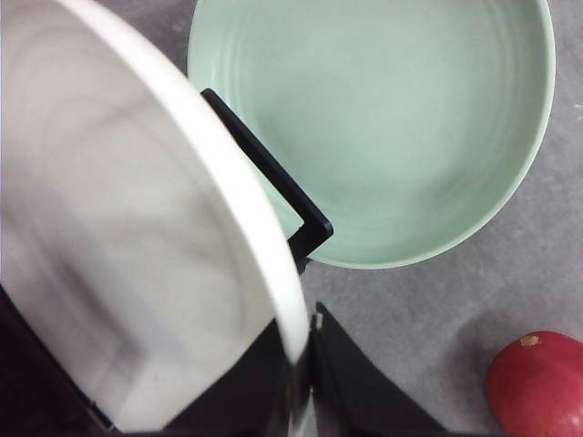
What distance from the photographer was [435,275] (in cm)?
31.8

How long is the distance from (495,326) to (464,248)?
2.45 inches

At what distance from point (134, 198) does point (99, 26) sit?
70 millimetres

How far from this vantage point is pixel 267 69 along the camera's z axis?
10.22 inches

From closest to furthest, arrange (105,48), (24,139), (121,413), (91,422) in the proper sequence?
(105,48) < (24,139) < (121,413) < (91,422)

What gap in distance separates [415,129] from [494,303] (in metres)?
0.170

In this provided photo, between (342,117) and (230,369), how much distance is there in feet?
0.628

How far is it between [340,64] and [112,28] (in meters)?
0.174

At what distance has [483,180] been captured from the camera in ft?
0.689

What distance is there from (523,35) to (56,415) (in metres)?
0.294

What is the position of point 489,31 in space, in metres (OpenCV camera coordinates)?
(0.087, -0.087, 0.194)

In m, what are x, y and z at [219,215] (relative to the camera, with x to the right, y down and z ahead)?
(-0.027, -0.001, 0.133)

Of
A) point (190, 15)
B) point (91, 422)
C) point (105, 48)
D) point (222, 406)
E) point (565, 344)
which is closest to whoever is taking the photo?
point (222, 406)

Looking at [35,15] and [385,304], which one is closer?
[35,15]

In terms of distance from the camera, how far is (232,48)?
25.6 centimetres

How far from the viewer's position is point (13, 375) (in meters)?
0.222

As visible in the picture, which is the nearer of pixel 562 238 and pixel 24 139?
pixel 24 139

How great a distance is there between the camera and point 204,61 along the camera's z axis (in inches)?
9.88

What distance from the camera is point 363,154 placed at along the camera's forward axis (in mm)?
251

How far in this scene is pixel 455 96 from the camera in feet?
0.705

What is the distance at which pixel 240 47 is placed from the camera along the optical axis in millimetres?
256

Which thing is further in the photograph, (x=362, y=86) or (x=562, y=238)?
(x=562, y=238)

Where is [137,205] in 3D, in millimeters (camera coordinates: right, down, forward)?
(-59, -4, 147)
